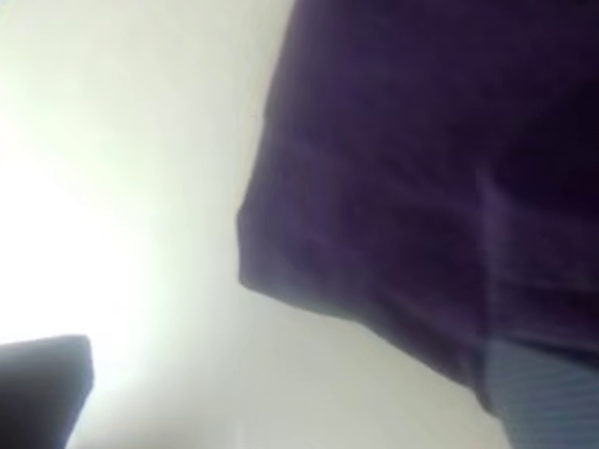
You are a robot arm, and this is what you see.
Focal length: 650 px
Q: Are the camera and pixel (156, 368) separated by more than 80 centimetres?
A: no
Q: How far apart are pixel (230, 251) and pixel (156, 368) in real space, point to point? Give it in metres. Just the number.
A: 0.105
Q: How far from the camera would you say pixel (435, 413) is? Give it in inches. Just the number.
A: 10.3
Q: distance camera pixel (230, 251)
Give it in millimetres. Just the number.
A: 318
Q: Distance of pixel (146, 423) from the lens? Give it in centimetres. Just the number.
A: 39.2
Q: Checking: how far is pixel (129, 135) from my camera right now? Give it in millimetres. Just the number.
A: 355
